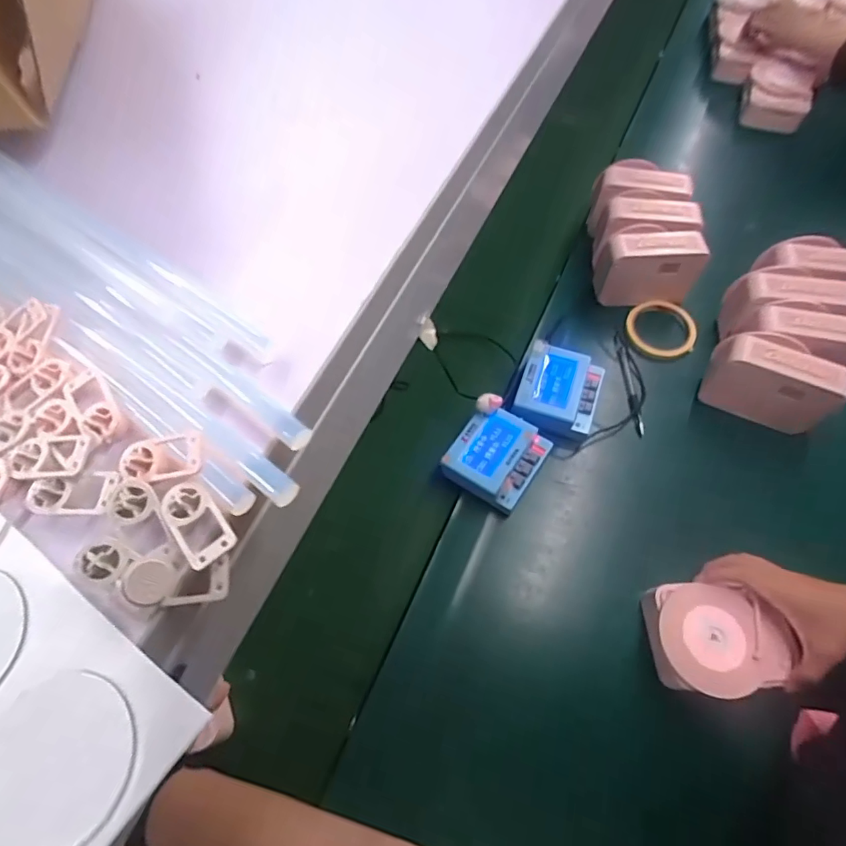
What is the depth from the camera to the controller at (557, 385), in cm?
62.8
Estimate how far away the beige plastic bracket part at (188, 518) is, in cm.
12.4
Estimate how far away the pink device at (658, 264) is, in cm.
67.6
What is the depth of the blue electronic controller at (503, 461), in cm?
59.3
